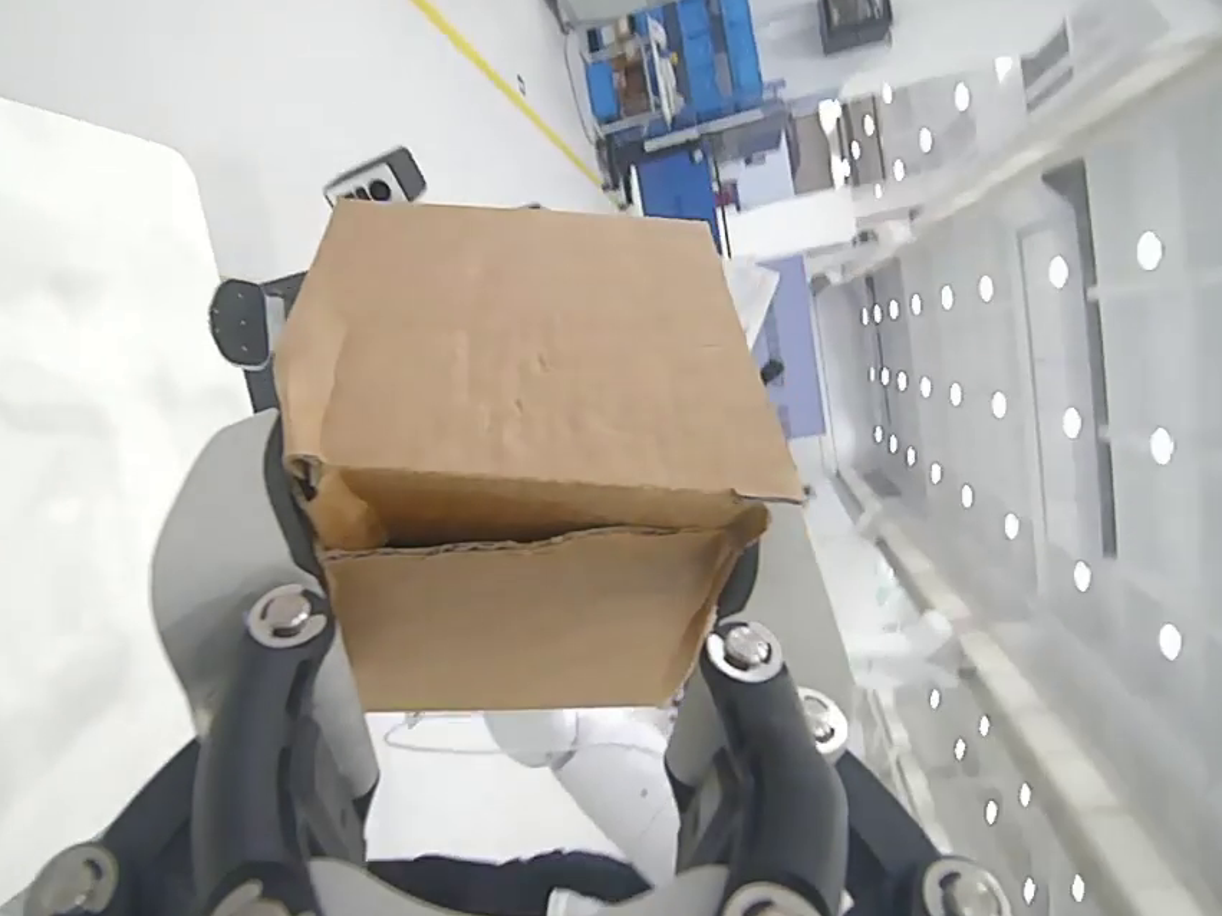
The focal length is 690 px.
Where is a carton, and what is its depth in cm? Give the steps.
Pixel: (526, 402)
Edges: (283, 457), (789, 452)
Apparent size = √((789 - 283)² + (457 - 452)²) = 506 px
Physical size ≈ 7.4 cm
Depth = focal length · physical size / apparent size = 690 · 7.4 / 506 = 10.1 cm
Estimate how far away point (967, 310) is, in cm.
870.1
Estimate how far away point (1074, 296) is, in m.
7.204
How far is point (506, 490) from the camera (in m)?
0.096
